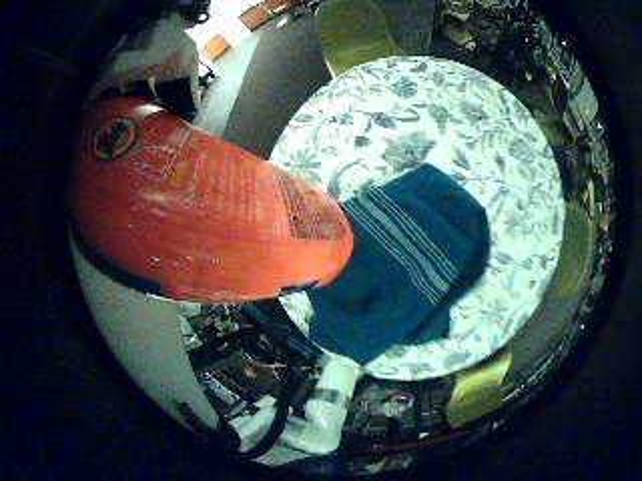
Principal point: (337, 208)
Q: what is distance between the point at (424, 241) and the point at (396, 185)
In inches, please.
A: Best guess: 4.2 inches.
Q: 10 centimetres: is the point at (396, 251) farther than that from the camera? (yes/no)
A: Yes
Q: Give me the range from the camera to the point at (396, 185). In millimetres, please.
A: I'd estimate 257 millimetres.
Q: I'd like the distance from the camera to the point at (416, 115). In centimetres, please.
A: Approximately 29.7 centimetres.
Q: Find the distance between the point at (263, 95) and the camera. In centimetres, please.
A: Approximately 144.3 centimetres.
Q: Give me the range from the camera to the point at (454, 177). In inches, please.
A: It's about 10.5 inches away.
